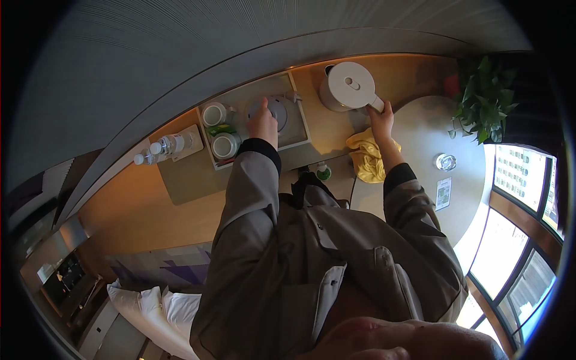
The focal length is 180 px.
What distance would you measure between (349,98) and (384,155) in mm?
169

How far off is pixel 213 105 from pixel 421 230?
62.0 centimetres

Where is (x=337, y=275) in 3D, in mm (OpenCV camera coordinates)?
(48, 82, 156)

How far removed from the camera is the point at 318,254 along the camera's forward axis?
0.217 metres

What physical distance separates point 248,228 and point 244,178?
0.092 m

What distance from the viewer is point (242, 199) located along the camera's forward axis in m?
0.285

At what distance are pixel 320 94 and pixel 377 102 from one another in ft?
0.649

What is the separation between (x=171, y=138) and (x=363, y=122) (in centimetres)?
62.2

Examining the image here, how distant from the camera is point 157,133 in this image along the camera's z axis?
1.944 feet

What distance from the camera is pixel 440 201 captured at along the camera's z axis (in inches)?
23.77

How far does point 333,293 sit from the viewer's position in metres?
0.150

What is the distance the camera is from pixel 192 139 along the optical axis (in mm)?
576

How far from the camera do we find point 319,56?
0.393m

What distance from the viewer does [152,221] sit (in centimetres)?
156.8

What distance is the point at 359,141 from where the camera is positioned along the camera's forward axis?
1.852 ft

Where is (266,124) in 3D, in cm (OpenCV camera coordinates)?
(-4.9, -15.3, 41.6)

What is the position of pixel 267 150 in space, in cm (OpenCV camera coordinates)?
(-4.1, -8.0, 37.6)
